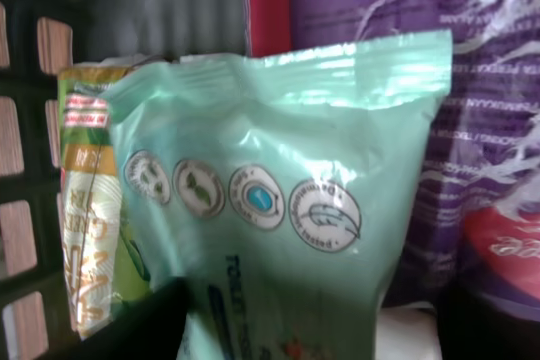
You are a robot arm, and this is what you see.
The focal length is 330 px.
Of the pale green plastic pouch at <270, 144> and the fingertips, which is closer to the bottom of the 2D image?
the fingertips
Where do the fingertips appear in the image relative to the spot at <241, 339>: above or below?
above
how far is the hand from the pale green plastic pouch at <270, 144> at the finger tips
2.0 in
